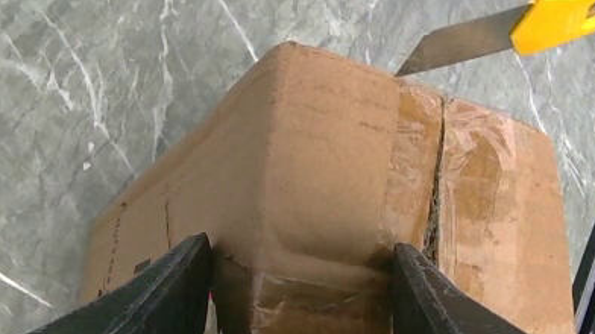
Q: Would shifting the gripper slightly rightward, as seen by the camera, bring it nearer to the bare blade?
A: yes
Q: Someone sees this photo reflected in a mirror. Which half, left or right, should they look at to find the bare blade?
A: left
